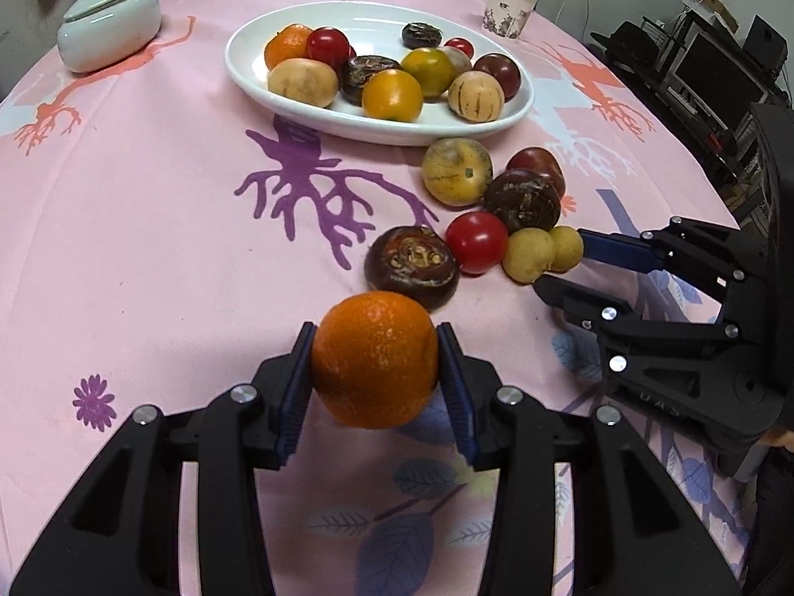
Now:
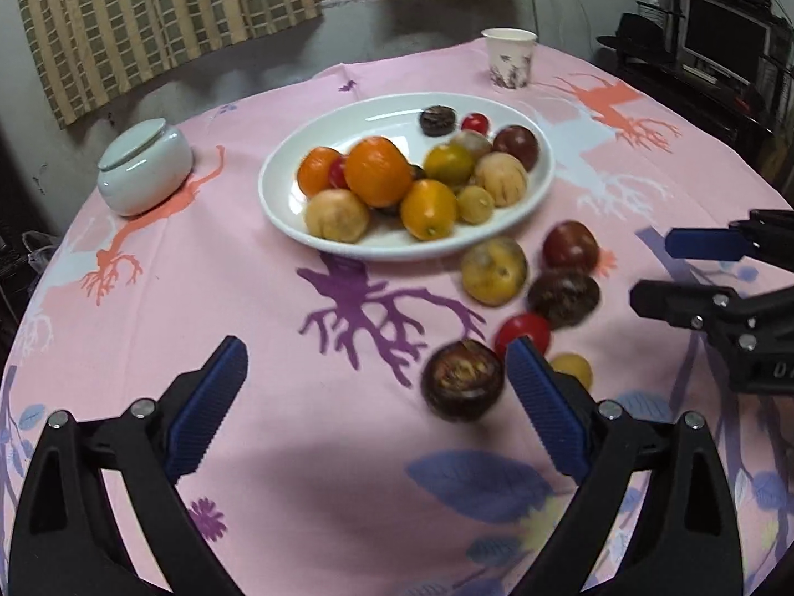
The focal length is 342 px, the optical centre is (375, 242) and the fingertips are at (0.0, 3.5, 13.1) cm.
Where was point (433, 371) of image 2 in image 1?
[381, 249]
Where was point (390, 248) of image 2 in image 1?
[356, 117]
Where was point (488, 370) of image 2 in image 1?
[443, 261]
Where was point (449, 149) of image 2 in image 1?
[431, 53]
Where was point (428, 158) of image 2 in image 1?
[407, 58]
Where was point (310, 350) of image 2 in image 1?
[242, 213]
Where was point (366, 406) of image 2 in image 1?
[293, 282]
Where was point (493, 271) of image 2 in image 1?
[459, 167]
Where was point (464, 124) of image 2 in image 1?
[448, 43]
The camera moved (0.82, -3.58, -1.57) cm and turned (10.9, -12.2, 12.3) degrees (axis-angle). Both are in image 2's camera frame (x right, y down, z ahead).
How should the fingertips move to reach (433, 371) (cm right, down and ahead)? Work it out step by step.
In image 1: (381, 249)
Lens distortion: too large to triangulate
Estimated depth ≈ 15.5 cm
Right of the camera ≈ 2.8 cm
Down from the camera ≈ 6.2 cm
Offset = (right, down, depth) − fingertips = (2.8, 6.2, 15.5) − (0.0, 3.5, 13.1) = (2.8, 2.7, 2.4) cm
Between the fingers? no
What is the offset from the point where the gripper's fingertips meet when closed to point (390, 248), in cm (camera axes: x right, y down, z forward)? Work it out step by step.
In image 1: (356, 117)
Lens distortion: too large to triangulate
Estimated depth ≈ 19.4 cm
Right of the camera = (x − centre x) × depth ÷ focal length = (390 − 375) × 19.4 ÷ 342 = 0.9 cm
Down from the camera = (y − centre y) × depth ÷ focal length = (248 − 242) × 19.4 ÷ 342 = 0.3 cm
Offset = (right, down, depth) − fingertips = (0.9, 0.3, 19.4) − (0.0, 3.5, 13.1) = (0.9, -3.2, 6.3) cm
Between the fingers? no
